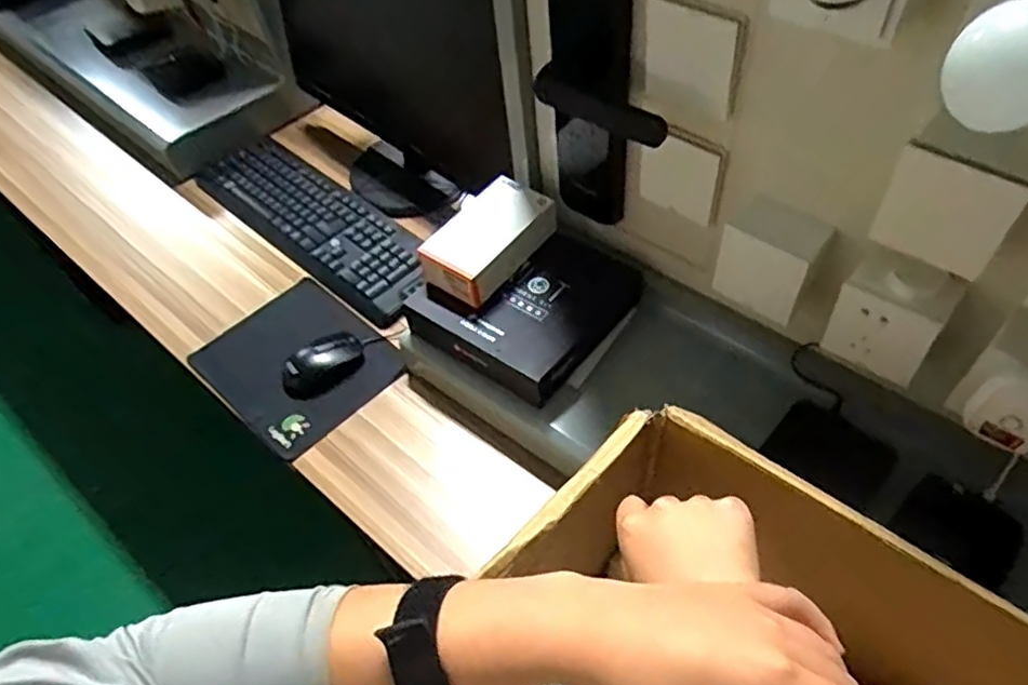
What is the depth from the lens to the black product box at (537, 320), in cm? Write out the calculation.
Opposite edges: (404, 314), (643, 281)
Actual size across the line of sight ~ 29.0 cm
Size in pixels = sqrt((643 - 404)**2 + (314 - 281)**2) = 241 px
Focal length ~ 660 px
Distance from the camera = focal length * actual size / size in pixels = 660 * 29.0 / 241 = 79.4 cm
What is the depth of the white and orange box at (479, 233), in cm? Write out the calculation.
Opposite edges: (535, 190), (438, 289)
Actual size across the line of sight ~ 16.3 cm
Size in pixels = sqrt((535 - 438)**2 + (289 - 190)**2) = 139 px
Distance from the camera = focal length * actual size / size in pixels = 660 * 16.3 / 139 = 77.4 cm
